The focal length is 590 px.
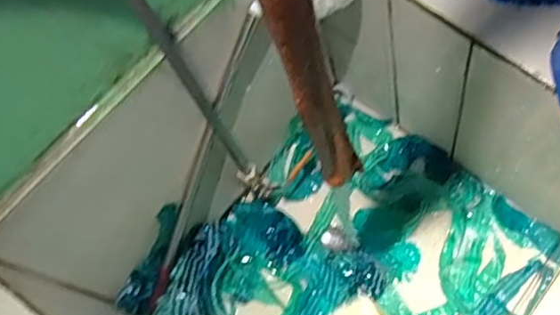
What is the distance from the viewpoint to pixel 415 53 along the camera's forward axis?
40.68 inches

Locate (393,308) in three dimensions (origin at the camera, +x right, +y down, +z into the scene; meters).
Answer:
(0.175, 0.234, 0.882)

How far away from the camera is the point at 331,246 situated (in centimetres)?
95.1

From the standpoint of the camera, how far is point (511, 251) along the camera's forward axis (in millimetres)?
883

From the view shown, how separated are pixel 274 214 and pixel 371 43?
32.8cm

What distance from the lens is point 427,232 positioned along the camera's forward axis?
92.4cm

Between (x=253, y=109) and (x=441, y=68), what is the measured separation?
0.335 m

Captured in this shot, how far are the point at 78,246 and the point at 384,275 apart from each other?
44.3 centimetres

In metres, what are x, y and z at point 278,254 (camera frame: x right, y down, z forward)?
(0.001, 0.151, 0.933)

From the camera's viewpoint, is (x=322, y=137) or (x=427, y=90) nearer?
(x=322, y=137)

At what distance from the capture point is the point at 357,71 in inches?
40.80

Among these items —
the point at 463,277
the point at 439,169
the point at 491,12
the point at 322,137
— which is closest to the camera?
the point at 322,137

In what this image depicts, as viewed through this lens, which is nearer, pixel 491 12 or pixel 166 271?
pixel 491 12

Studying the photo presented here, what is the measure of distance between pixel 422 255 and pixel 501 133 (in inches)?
9.81

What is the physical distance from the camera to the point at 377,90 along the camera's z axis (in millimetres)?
1049

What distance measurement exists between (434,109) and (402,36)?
136mm

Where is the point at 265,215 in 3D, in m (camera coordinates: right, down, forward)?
(-0.017, 0.094, 0.965)

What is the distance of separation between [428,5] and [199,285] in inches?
20.23

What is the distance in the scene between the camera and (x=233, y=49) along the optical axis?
0.745 meters

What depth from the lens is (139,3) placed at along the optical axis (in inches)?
20.60

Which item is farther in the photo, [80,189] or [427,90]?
[427,90]

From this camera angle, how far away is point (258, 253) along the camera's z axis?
3.078 feet

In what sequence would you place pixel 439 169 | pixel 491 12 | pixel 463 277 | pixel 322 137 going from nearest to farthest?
pixel 322 137 → pixel 491 12 → pixel 463 277 → pixel 439 169
